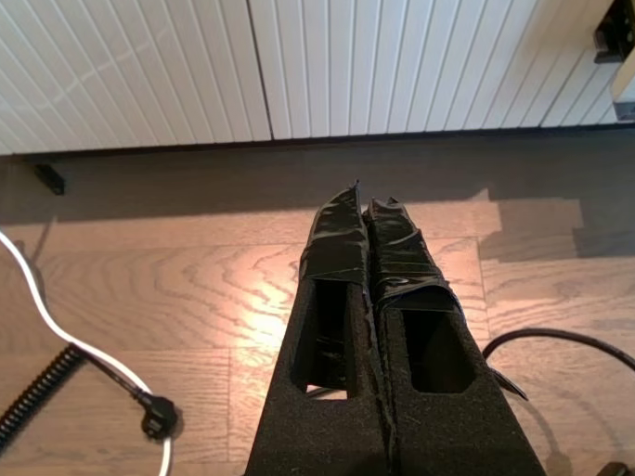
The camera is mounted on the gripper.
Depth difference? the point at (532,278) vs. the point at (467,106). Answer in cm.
11.3
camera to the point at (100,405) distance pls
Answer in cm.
72.2
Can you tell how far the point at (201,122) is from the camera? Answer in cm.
65.0
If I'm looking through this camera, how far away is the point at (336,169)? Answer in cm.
82.4
